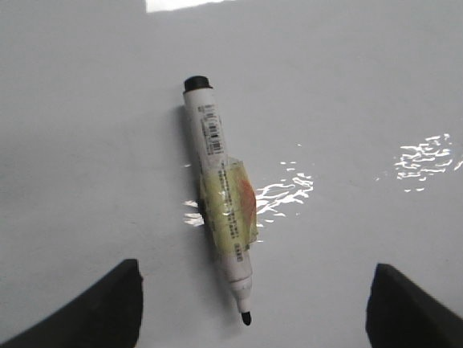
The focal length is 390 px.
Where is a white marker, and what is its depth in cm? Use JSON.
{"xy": [227, 192], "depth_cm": 19.7}
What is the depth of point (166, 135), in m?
0.216
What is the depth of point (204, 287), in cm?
22.0
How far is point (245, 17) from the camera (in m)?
0.228
